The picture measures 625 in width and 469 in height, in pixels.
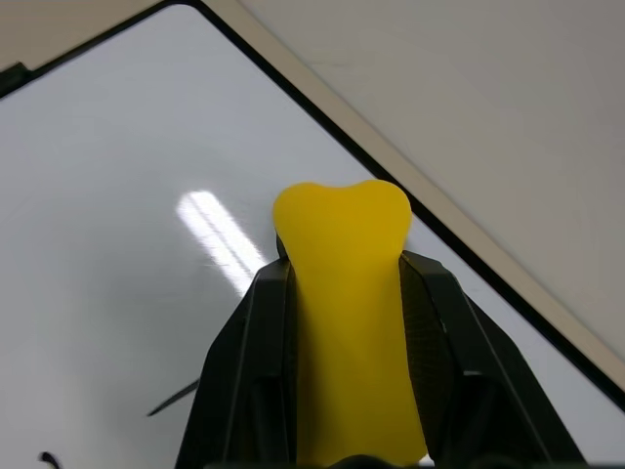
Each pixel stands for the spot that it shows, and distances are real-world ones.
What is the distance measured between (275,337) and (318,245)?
0.035m

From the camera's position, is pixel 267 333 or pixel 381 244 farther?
pixel 381 244

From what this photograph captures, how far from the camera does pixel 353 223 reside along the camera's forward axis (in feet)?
0.329

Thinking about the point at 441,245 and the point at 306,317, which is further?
the point at 441,245

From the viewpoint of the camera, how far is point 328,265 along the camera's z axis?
0.094m

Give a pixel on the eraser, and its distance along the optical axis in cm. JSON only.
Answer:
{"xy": [343, 244], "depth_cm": 9.7}

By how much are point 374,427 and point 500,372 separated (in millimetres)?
33

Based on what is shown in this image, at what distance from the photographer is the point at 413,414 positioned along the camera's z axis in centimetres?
8.4

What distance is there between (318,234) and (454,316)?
0.041m

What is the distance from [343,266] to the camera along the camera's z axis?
0.310ft

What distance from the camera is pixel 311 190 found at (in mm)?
106

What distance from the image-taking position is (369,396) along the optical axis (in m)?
0.084

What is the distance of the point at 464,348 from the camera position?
6.4 cm

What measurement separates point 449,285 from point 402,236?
0.026 metres

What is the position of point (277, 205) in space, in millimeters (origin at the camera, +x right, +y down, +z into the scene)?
(-8, -8, 104)

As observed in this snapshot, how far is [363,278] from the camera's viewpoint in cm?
9.3

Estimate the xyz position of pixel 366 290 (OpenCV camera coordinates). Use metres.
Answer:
(0.014, 0.013, 0.092)
